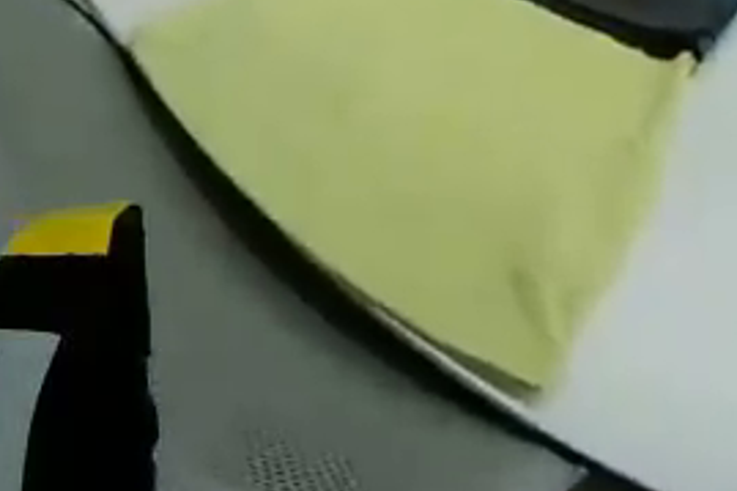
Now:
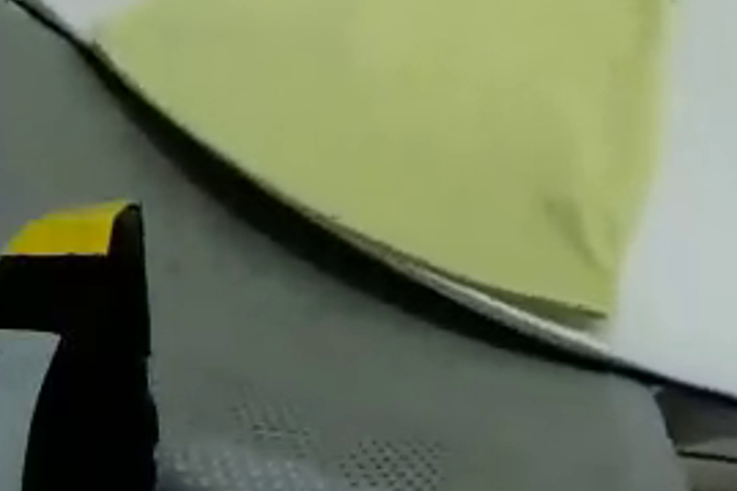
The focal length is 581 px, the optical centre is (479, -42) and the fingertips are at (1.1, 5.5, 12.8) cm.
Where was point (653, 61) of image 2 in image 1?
[657, 144]
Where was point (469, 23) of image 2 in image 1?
[481, 82]
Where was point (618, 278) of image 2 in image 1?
[566, 354]
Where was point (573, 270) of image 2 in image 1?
[522, 339]
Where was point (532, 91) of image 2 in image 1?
[527, 159]
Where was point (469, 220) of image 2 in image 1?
[437, 275]
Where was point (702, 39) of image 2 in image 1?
[712, 125]
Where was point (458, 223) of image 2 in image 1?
[426, 276]
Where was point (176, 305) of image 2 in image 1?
[176, 313]
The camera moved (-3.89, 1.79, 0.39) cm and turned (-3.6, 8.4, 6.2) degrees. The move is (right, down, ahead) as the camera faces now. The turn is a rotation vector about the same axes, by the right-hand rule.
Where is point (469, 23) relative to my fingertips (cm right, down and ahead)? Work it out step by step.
Match in image 1: (481, 82)
Lens distortion: small
Without the rotation = (481, 82) rotated by (3.6, -8.4, -6.2) degrees = (407, 49)
Disparity in x = 407 - 469 = -62 px
Pixels from centre = 407 - 479 = -72 px
Depth = (focal length × move right - pixels from centre × move ahead) / disparity = (581 × (-3.89) - (-72) × 0.39) / (-62) = (-2260.09 - (-28.08)) / (-62) = -2232.01 / (-62) = 36.0 cm
Right of the camera = (x - centre x) × depth / focal length = (469 - 479) × 36.0 / 581 = -0.6 cm
Down from the camera = (y - centre y) × depth / focal length = (23 - (-42)) × 36.0 / 581 = 4.0 cm
Offset = (right, down, depth) - fingertips = (-0.6, 4.0, 36.0) - (1.1, 5.5, 12.8) = (-1.7, -1.5, 23.2) cm
If I closed now, would that point be between the fingertips? no
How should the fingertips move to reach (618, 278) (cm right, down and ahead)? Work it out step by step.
Match in image 1: (566, 354)
Lens distortion: noticeable, but triangulation still works here
Without the rotation = (566, 354) rotated by (3.6, -8.4, -6.2) degrees = (517, 291)
Disparity in x = 517 - 618 = -101 px
Pixels from centre = 517 - 479 = 38 px
Depth = (focal length × move right - pixels from centre × move ahead) / disparity = (581 × (-3.89) - 38 × 0.39) / (-101) = (-2260.09 - 14.82) / (-101) = -2274.91 / (-101) = 22.5 cm
Right of the camera ≈ 6.2 cm
Down from the camera ≈ 14.2 cm
Offset = (right, down, depth) - fingertips = (6.2, 14.2, 22.5) - (1.1, 5.5, 12.8) = (5.1, 8.7, 9.7) cm
If I closed now, would that point be between the fingertips? no
